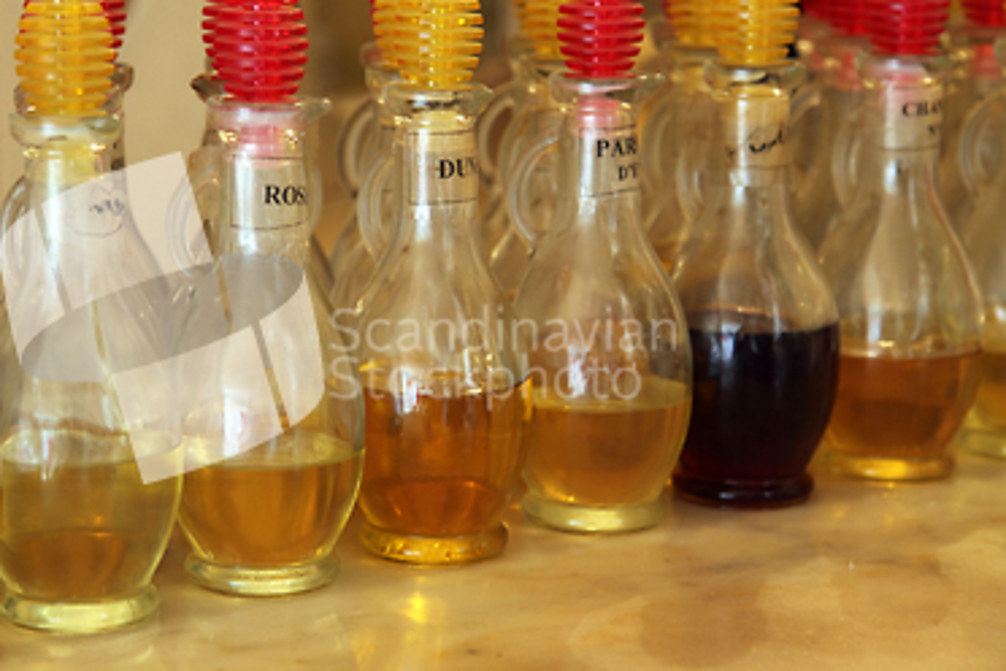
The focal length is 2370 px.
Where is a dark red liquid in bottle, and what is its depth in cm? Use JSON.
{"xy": [755, 415], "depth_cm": 97.9}
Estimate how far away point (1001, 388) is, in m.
1.071
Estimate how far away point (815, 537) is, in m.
0.968
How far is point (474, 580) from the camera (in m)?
0.913
